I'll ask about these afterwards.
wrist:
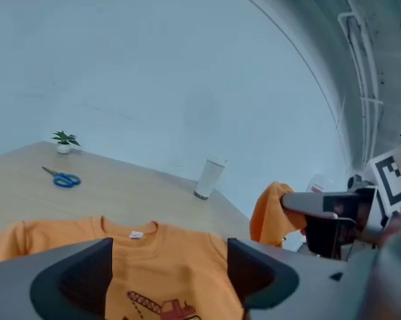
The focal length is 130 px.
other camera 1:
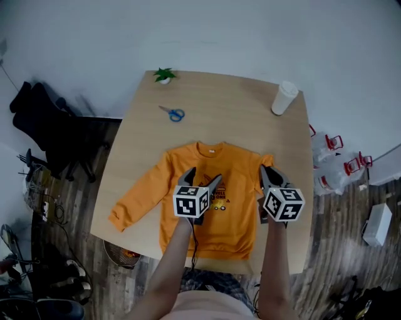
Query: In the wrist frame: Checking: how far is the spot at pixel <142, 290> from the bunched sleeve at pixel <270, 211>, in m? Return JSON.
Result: {"answer_m": 0.210}
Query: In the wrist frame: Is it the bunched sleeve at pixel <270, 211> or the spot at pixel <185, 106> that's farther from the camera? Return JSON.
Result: {"answer": "spot at pixel <185, 106>"}
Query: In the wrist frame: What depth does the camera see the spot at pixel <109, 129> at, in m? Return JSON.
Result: {"answer_m": 0.534}
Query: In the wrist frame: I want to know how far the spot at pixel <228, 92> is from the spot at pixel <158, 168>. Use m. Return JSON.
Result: {"answer_m": 0.588}
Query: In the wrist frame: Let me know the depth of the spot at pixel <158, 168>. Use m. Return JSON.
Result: {"answer_m": 0.697}
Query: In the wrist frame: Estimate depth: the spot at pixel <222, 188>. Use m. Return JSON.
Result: {"answer_m": 0.941}
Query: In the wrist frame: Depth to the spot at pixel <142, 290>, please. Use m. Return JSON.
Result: {"answer_m": 0.115}
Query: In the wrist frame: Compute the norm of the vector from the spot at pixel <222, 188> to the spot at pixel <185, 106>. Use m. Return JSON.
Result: {"answer_m": 0.588}
